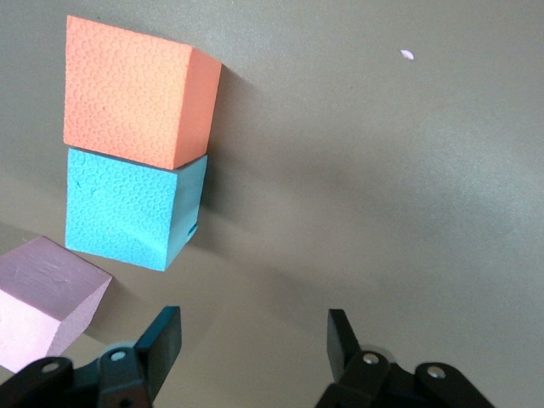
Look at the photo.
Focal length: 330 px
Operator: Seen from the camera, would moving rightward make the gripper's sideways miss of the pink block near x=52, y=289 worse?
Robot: Yes
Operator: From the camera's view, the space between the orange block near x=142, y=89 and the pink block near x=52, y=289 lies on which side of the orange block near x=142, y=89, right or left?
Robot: Left
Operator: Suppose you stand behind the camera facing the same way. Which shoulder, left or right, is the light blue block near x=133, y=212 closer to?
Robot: Left
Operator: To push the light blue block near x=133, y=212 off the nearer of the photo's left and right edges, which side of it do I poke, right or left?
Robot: Right
